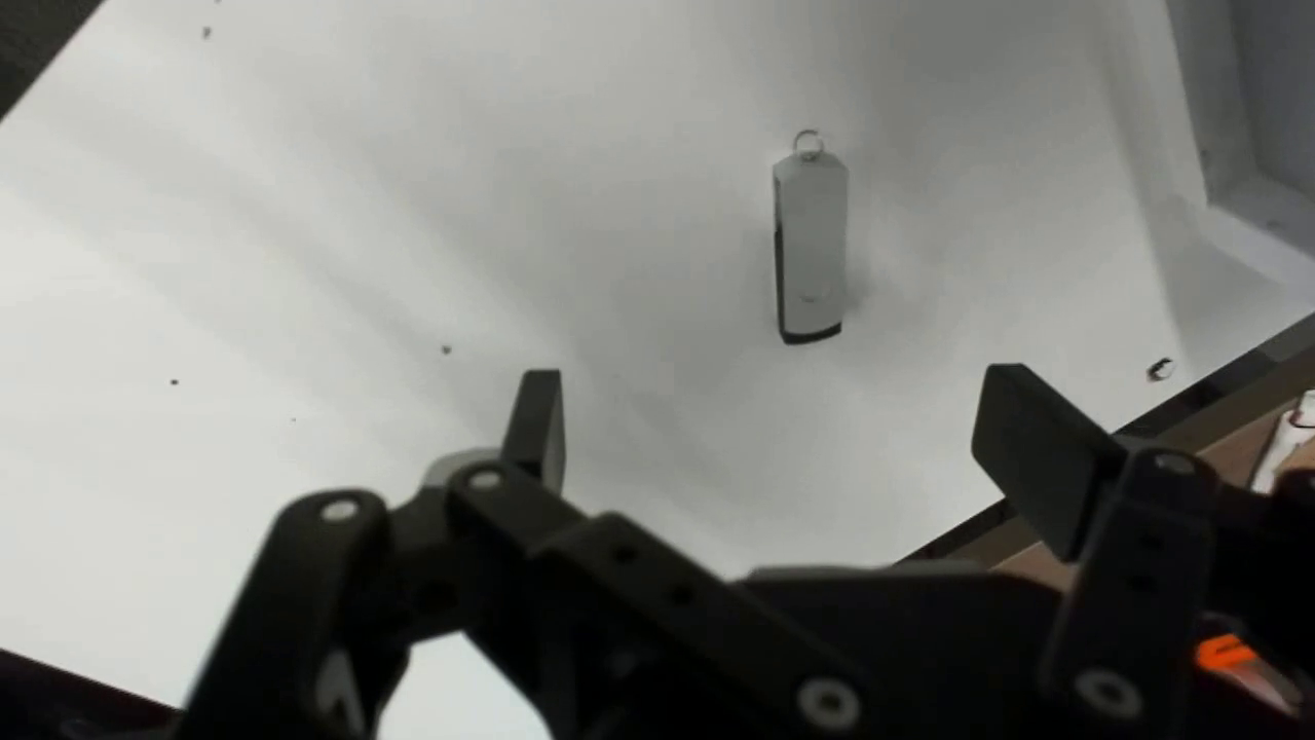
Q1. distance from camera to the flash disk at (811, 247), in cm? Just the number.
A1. 21.6

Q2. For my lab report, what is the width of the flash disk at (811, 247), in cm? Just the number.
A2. 2.1

